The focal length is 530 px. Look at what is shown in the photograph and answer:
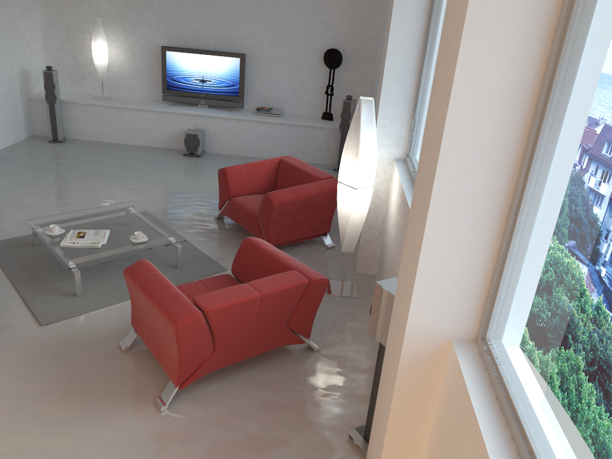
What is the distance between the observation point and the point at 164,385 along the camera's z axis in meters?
3.60

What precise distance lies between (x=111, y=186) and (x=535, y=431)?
20.8ft

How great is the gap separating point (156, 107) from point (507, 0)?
7.59 m

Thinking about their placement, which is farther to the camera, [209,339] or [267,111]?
[267,111]

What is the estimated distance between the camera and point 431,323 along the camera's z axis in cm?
225

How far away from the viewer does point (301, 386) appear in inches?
146

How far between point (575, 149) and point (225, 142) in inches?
295

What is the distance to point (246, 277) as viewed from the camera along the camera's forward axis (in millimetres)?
4126

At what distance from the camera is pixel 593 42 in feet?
5.09

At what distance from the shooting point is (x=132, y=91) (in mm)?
9050

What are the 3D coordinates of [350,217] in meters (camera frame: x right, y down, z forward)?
(0.38, -0.10, 4.57)

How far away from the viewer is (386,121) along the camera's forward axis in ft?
15.4

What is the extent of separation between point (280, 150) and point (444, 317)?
674 centimetres

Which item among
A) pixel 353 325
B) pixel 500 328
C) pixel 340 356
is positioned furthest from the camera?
pixel 353 325

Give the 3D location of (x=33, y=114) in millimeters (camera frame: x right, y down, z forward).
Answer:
(-4480, -1889, 8703)

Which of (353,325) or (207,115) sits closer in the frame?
(353,325)

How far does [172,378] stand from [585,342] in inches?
103

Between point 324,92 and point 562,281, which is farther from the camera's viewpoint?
point 324,92

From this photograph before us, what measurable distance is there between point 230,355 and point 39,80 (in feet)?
24.2

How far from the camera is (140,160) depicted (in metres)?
8.06

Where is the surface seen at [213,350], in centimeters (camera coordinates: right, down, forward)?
(-60, 78, 342)

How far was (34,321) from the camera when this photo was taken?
412cm

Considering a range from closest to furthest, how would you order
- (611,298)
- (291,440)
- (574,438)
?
(611,298), (574,438), (291,440)
